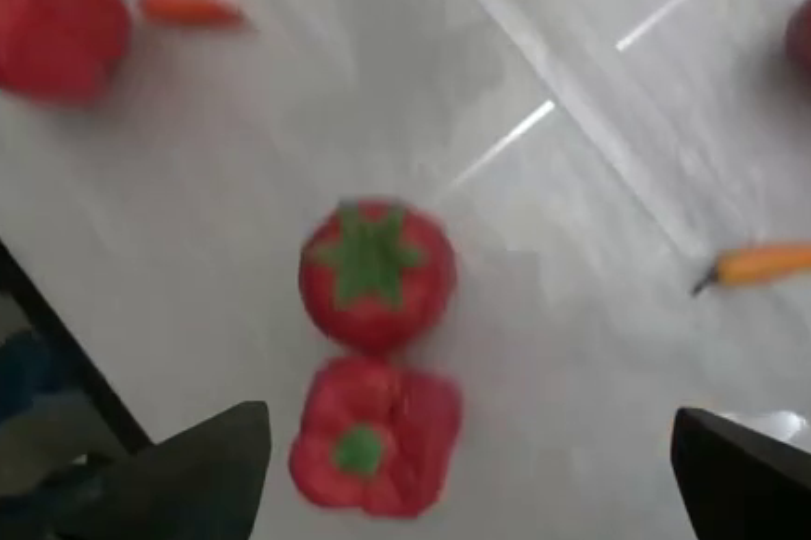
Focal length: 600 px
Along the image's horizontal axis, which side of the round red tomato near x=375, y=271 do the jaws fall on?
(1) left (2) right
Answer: 2
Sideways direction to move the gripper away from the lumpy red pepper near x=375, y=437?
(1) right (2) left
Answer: 1
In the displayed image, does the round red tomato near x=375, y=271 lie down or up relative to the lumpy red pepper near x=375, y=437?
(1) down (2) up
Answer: 2
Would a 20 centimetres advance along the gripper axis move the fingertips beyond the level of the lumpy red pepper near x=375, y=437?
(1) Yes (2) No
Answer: 1
